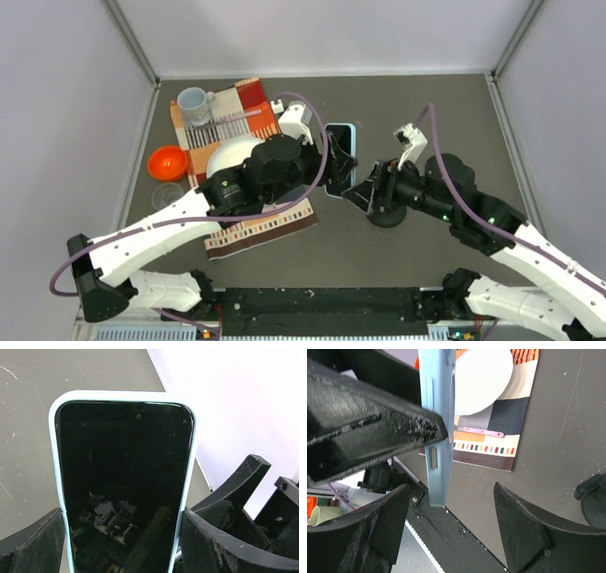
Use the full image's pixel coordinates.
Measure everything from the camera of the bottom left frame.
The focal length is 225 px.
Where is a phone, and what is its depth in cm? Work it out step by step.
Pixel: (124, 491)
Endpoints: (58, 492), (186, 495)
Apparent span = sqrt((186 - 58)**2 + (495 - 492)**2) = 128 px
Real span ~ 7.5 cm
Depth = focal length * real span / apparent span = 225 * 7.5 / 128 = 13.2 cm
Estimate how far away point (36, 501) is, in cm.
40.9
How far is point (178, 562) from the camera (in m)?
0.526
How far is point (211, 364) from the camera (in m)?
0.620
